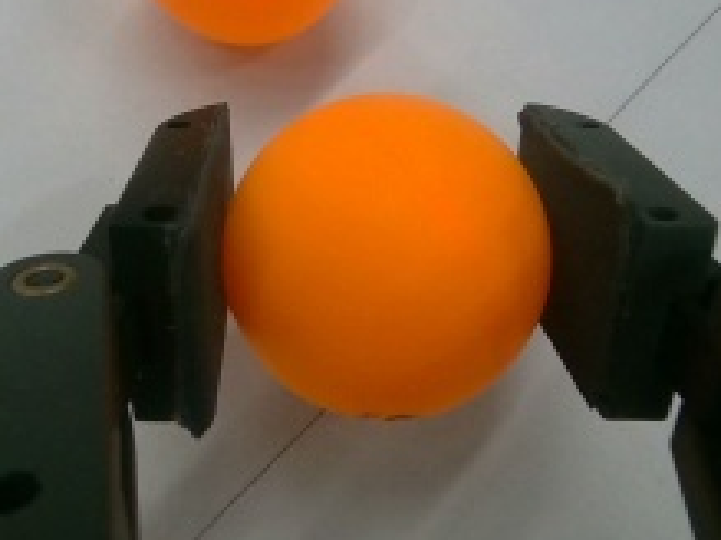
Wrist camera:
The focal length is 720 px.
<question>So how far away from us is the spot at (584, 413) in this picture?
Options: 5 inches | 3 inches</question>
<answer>5 inches</answer>
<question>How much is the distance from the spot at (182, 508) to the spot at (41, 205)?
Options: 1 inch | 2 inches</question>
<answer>2 inches</answer>
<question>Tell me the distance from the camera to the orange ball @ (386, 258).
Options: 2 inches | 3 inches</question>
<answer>3 inches</answer>
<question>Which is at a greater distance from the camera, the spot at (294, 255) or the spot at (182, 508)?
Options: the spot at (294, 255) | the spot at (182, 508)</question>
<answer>the spot at (182, 508)</answer>
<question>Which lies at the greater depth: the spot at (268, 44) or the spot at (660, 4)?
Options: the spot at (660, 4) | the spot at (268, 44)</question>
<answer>the spot at (660, 4)</answer>
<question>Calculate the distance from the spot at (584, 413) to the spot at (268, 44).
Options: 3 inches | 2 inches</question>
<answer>3 inches</answer>
